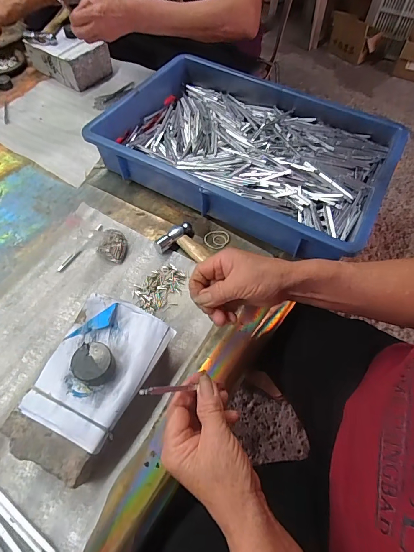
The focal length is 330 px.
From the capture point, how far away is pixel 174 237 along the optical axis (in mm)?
466

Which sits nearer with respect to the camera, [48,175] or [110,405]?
[110,405]

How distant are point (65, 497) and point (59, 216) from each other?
1.164ft

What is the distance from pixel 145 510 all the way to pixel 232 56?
1.000 meters

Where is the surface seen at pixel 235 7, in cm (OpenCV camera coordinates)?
(5.2, -49.9, 57.9)

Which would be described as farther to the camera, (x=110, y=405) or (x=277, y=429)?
(x=277, y=429)

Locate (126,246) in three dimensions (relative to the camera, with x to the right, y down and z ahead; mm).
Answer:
(-113, -44, 463)

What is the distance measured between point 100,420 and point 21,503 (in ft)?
0.334

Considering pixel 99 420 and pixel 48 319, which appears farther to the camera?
pixel 48 319

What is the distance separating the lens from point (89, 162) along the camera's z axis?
543 mm

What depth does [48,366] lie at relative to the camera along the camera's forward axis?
0.344m

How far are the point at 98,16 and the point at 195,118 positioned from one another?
0.226 metres

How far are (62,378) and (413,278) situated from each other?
36.6 cm

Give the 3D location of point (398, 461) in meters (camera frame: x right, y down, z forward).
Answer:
(0.141, 0.135, 0.250)

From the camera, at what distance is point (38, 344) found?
0.386 meters

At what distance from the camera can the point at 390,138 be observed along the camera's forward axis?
0.509 meters

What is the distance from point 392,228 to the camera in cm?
111.4

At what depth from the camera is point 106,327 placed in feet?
1.195

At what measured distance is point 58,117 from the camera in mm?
613

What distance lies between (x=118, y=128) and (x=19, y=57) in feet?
1.253

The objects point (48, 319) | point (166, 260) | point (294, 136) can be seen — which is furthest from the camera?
point (294, 136)

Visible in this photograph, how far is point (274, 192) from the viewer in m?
0.469

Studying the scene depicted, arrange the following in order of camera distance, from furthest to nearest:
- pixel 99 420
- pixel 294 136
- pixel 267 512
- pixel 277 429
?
pixel 277 429 → pixel 294 136 → pixel 99 420 → pixel 267 512
